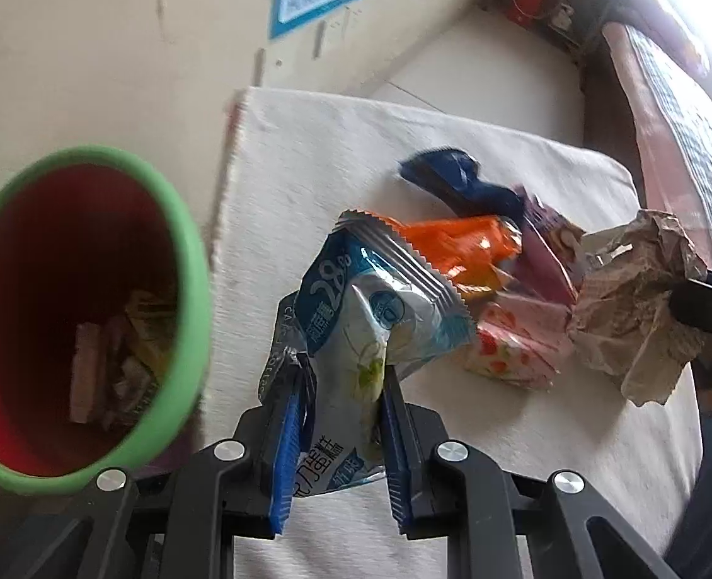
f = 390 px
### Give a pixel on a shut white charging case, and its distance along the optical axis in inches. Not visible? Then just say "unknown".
unknown

### I need to know which is nearer the camera, the bin or the point at (464,504). Not visible? Then just say "unknown".
The point at (464,504).

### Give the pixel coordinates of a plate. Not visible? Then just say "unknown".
unknown

### Who's farther from the camera here, the point at (164,27) or the point at (400,292)?
The point at (164,27).

